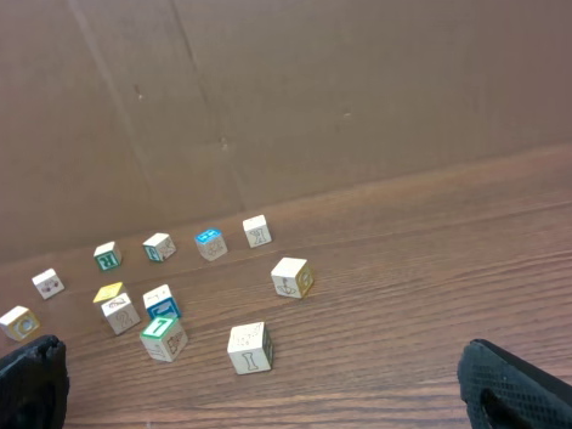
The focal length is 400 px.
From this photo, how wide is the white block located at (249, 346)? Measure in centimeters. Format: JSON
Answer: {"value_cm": 3.6}
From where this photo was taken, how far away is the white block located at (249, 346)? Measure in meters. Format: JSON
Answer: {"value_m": 0.326}
